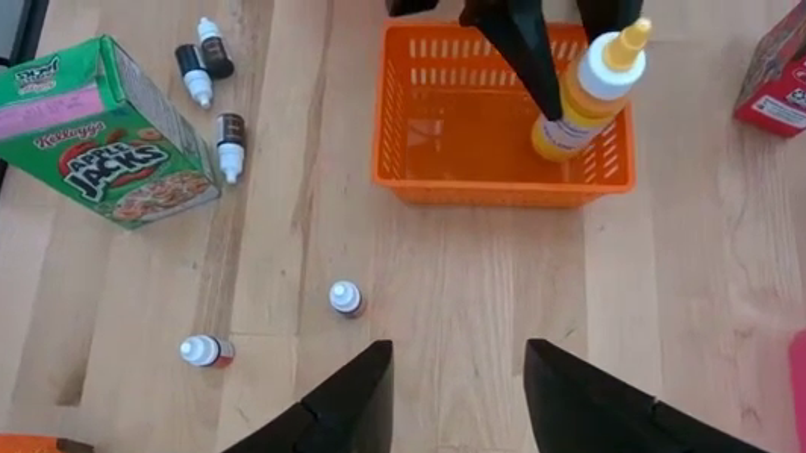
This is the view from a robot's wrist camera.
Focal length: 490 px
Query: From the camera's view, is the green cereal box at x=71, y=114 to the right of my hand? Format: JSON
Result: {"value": false}
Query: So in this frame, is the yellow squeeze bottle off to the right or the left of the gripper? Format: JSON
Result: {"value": "right"}
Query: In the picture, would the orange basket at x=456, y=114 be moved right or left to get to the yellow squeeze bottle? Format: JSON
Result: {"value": "right"}
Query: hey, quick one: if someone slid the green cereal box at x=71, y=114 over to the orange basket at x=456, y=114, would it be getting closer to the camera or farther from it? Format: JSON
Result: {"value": "farther"}
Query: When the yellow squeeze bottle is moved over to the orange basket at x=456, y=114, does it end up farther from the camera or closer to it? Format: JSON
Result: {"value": "farther"}
